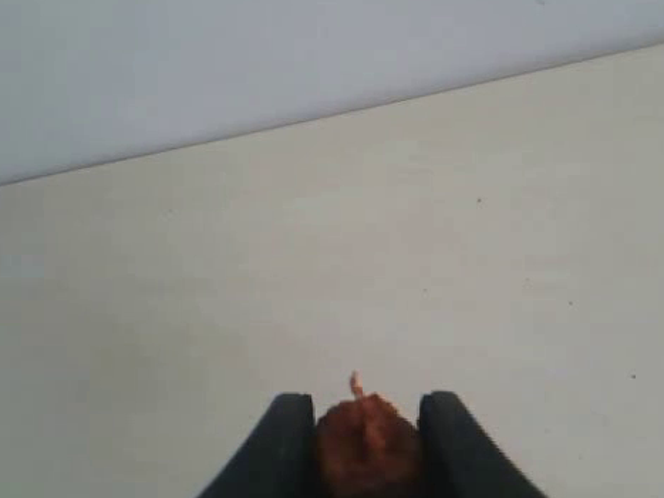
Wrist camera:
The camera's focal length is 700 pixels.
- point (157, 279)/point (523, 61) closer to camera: point (523, 61)
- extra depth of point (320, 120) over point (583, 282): 0.130 m
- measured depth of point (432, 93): 0.370 m
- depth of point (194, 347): 0.427 m
